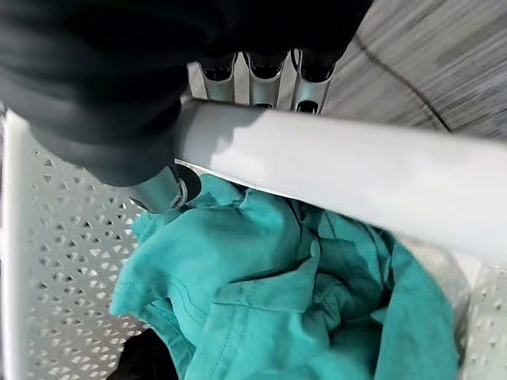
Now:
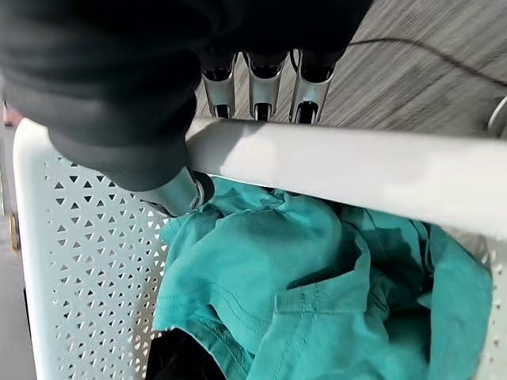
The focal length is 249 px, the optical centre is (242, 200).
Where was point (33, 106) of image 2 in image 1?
on the gripper
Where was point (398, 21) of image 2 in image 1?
out of view
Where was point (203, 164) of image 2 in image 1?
moved
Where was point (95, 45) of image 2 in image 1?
on the gripper
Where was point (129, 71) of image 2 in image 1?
on the gripper
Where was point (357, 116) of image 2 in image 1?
hidden
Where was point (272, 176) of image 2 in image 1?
moved
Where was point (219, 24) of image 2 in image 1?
on the gripper
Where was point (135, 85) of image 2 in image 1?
on the gripper
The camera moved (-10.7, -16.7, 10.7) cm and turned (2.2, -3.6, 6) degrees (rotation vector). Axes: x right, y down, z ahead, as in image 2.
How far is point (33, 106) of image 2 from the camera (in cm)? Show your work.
Same point in image 1: it moves with the camera, so can't triangulate
Depth ≈ 5.2 cm
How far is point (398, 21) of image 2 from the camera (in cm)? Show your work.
Same point in image 1: out of view, so can't triangulate
Depth ≈ 59.6 cm
